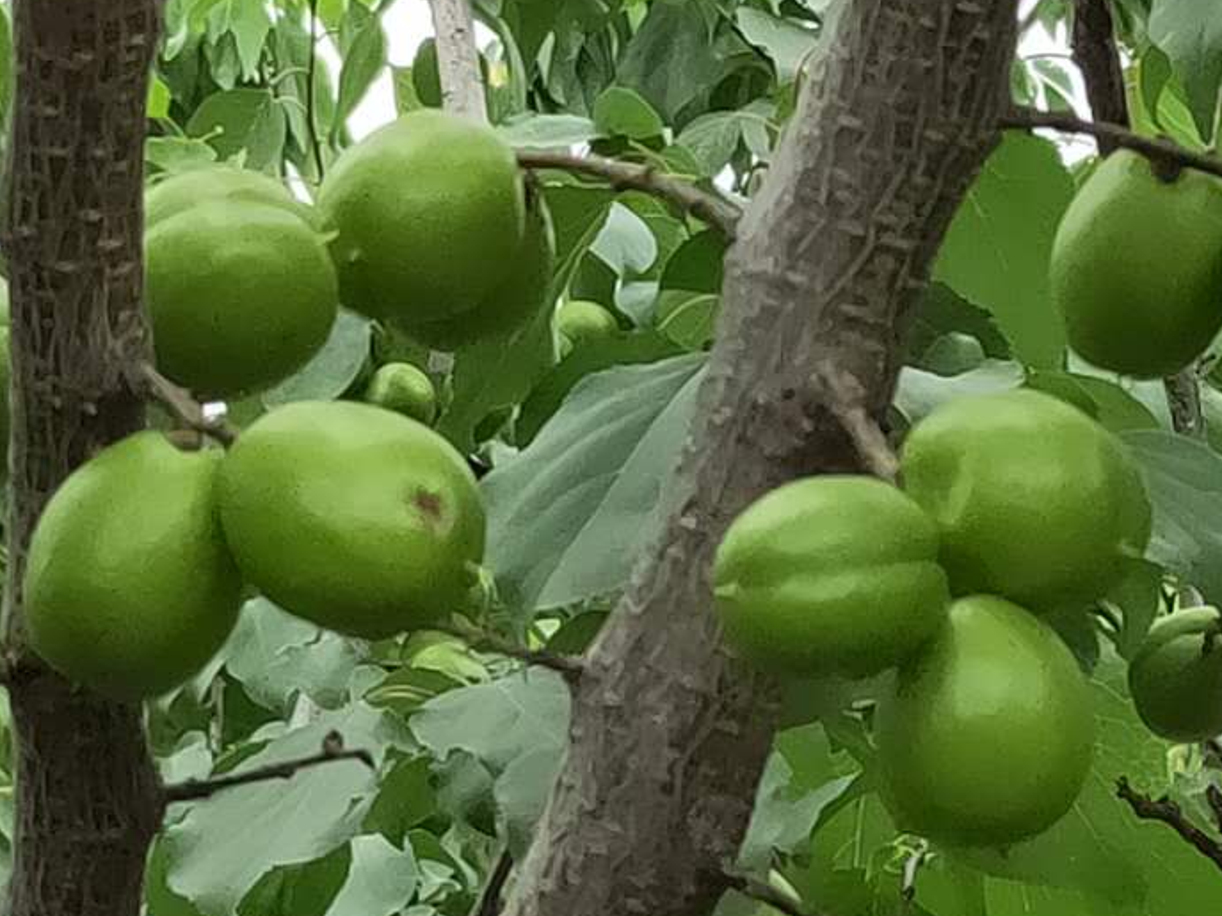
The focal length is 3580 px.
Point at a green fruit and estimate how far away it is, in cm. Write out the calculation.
Pixel: (353, 516)
Endpoints: (223, 463), (475, 570)
Apparent span = √((475 − 223)² + (570 − 463)²) = 274 px
Real span ≈ 4.2 cm
Depth = focal length × real span ÷ apparent span = 3580 × 4.2 ÷ 274 = 54.9 cm
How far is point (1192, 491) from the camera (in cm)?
76.7
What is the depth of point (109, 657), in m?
0.548
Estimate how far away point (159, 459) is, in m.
0.556
